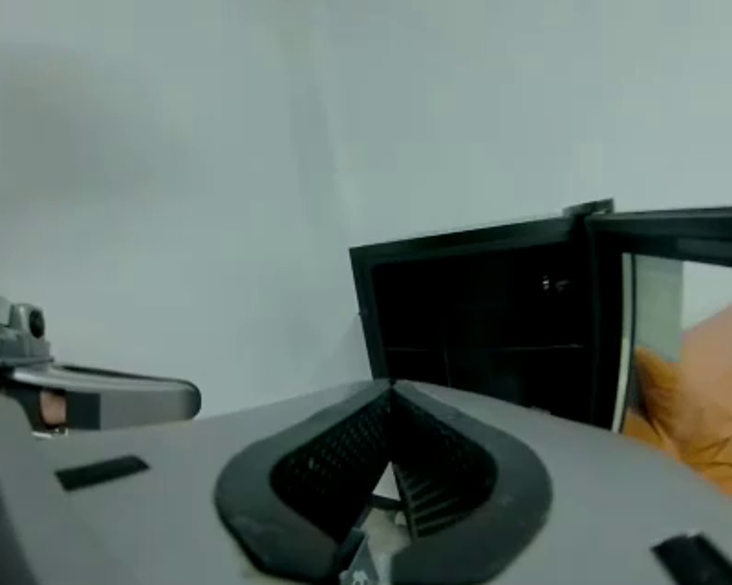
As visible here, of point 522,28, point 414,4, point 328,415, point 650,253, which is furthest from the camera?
point 414,4

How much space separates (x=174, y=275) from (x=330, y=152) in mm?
538

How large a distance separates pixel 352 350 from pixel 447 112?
73.5 centimetres

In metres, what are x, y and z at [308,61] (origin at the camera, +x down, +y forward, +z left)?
(-0.769, 0.736, 0.216)

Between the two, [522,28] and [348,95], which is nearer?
[522,28]

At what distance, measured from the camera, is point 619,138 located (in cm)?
42.2

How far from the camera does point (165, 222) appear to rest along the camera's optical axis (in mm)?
489

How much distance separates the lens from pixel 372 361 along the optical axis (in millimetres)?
481

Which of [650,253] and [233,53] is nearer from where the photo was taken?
[650,253]

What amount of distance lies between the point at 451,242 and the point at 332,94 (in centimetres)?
69.9

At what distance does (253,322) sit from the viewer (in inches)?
26.68

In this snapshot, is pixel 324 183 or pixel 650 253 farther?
pixel 324 183

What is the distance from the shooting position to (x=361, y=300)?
18.12 inches

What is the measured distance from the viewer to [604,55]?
1.204 feet

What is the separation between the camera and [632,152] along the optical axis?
0.416 metres

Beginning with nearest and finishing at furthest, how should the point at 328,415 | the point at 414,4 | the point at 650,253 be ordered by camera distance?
1. the point at 328,415
2. the point at 650,253
3. the point at 414,4

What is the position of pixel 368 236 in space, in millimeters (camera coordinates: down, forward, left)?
(-162, 789, -7)

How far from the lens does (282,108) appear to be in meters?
0.750

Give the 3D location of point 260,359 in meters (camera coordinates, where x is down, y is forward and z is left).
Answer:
(0.172, 0.689, 0.266)

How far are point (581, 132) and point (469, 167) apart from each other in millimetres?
292

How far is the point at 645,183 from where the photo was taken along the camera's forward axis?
1.384 ft

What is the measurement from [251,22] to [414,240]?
2.985 ft

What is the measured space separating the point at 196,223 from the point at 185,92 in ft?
1.039
